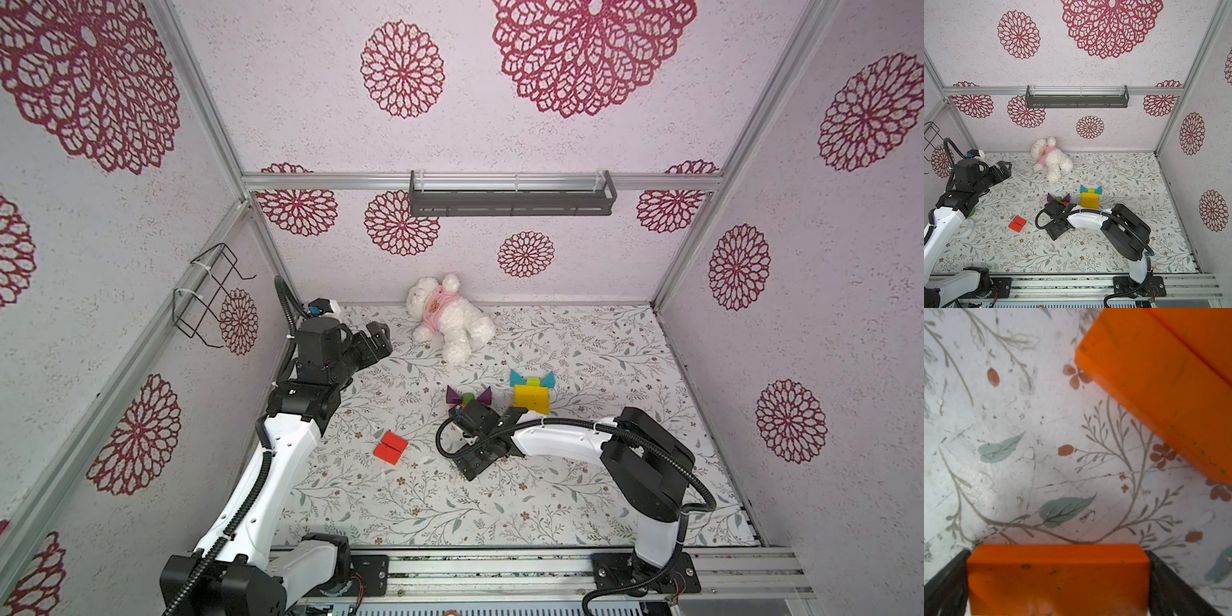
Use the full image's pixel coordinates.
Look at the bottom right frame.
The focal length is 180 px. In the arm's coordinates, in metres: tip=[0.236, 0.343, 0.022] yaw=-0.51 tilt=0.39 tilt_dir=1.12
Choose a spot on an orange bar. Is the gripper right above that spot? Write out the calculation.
Orange bar: at (1058, 579)
Going straight down, the gripper lands at: (1058, 562)
Gap right in the image ≈ 0.000 m
Gap up in the image ≈ -0.001 m
Image right, in the arm's axes = (cos(yaw), sin(yaw)) = (cos(-0.51), sin(-0.51)) = (0.873, -0.488)
Image up, in the arm's axes = (-sin(yaw), cos(yaw)) = (0.488, 0.873)
Move = gap right × image right + gap up × image up = 0.000 × (0.873, -0.488) + (-0.001) × (0.488, 0.873) = (0.000, -0.001) m
Target = tip + move = (0.236, 0.343) + (0.000, -0.001) = (0.236, 0.342) m
Distance to move = √(0.000² + (-0.001)²) = 0.001 m
Lined up (within 0.02 m)? 0.001 < 0.02, so yes
